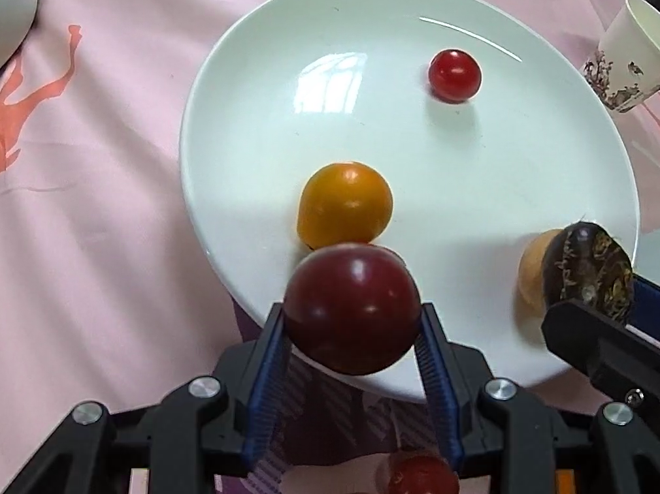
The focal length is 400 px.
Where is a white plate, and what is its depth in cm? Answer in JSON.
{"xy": [319, 77], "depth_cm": 22.4}
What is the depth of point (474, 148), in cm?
22.6
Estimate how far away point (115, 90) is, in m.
0.199
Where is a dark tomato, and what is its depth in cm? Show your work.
Pixel: (352, 298)
Endpoints: (283, 309), (420, 309)
Span in the image = 420 - 283 = 137 px
True span ≈ 3.7 cm
Distance from the camera = focal length × true span / span in the image = 400 × 3.7 / 137 = 10.8 cm
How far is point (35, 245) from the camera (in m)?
0.159
